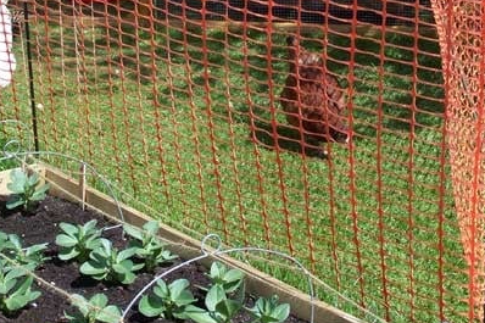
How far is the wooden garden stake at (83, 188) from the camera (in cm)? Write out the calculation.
Opposite edges: (82, 162), (84, 208)
Physical size ≈ 19.6 cm
Apparent size = √((84 − 82)² + (208 − 162)²) = 46 px
Focal length ≈ 1010 px
Depth = focal length × physical size ÷ apparent size = 1010 × 19.6 ÷ 46 = 430.3 cm
